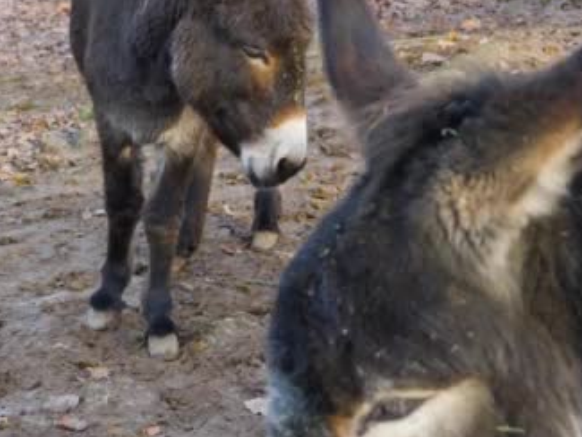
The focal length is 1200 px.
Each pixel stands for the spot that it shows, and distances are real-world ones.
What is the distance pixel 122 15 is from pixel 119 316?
4.99 ft

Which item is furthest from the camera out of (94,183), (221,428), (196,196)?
(94,183)

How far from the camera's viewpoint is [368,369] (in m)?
2.18

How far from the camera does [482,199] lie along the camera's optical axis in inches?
85.7

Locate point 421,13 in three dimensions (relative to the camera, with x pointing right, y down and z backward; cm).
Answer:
(140, -220, -1276)

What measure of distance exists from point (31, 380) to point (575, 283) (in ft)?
12.8

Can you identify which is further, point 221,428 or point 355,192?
point 221,428

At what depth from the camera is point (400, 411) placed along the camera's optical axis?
86.1 inches

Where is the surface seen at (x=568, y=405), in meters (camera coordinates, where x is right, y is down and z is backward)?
(0.53, 0.36, -2.27)

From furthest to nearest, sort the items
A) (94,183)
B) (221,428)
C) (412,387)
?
(94,183) > (221,428) > (412,387)

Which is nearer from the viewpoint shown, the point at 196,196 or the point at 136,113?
the point at 136,113

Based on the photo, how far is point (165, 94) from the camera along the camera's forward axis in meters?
5.65

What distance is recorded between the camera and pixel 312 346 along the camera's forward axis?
2233 millimetres

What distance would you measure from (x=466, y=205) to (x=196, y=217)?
467 centimetres

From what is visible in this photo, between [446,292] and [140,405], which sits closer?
[446,292]

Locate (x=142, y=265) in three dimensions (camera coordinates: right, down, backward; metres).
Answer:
(-0.85, 0.27, -6.87)

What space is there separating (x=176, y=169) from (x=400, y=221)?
3713 millimetres

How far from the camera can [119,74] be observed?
226 inches

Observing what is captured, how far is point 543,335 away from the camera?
89.4 inches

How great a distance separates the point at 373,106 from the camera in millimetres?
2499

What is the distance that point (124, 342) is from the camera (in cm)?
601

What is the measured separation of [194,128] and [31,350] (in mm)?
1361

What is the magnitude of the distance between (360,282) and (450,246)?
18 centimetres
